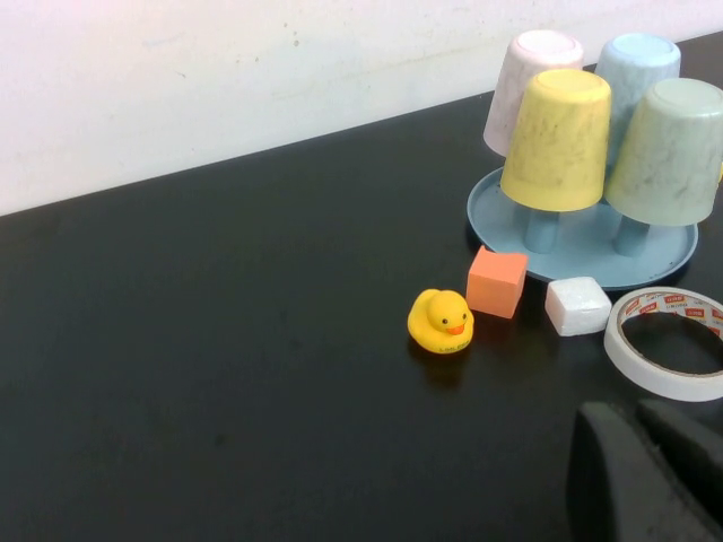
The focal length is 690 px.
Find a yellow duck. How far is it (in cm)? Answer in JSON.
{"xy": [441, 322], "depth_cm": 47.7}
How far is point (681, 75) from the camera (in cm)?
83.8
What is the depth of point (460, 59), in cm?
79.7
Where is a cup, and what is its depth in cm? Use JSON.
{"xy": [536, 51], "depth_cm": 54.8}
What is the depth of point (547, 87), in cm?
48.4
